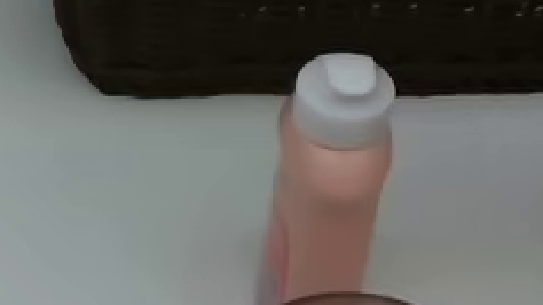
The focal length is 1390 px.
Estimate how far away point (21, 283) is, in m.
0.501
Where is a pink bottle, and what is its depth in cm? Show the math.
Position in the image: (335, 122)
Edges: (277, 180), (379, 192)
Size in the image = sqrt((379 - 277)^2 + (192 - 180)^2) = 103 px
Actual size ≈ 3.0 cm
Depth = focal length * actual size / size in the image = 1390 * 3.0 / 103 = 40.5 cm
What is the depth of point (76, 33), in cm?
53.2
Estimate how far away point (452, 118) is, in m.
0.557
